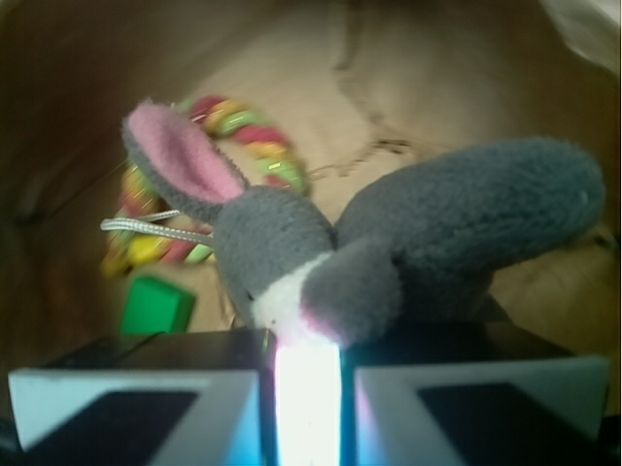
**Question:** Please determine how far apart pixel (465, 120) and pixel (393, 75) are. Give it in cm.
**Answer:** 3.9 centimeters

**Question:** Please determine how far apart pixel (224, 311) and pixel (282, 21) are. Give it in cm.
**Answer:** 14.7 centimeters

**Question:** Please determine how far apart pixel (329, 146) and pixel (66, 173) are. Give it in cm.
**Answer:** 14.4 centimeters

**Question:** Distance of pixel (393, 75) from the lens, in cm?
**Answer:** 14.4 centimeters

**Question:** Estimate the extra distance from the camera to pixel (66, 173) compared with pixel (465, 120). Give it in cm.
**Answer:** 3.1 centimeters

